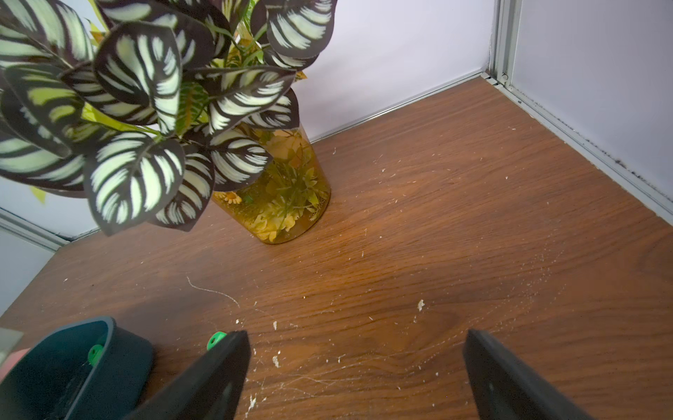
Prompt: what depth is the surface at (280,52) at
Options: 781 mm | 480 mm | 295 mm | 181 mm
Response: 181 mm

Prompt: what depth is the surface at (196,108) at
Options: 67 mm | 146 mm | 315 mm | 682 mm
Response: 146 mm

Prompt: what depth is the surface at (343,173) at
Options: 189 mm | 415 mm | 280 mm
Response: 415 mm

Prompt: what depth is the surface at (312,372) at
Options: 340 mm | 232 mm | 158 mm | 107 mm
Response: 232 mm

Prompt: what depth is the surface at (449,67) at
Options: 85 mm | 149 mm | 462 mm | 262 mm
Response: 462 mm

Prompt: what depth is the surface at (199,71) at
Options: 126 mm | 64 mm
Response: 126 mm

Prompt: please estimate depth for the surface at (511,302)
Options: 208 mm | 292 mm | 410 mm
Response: 208 mm

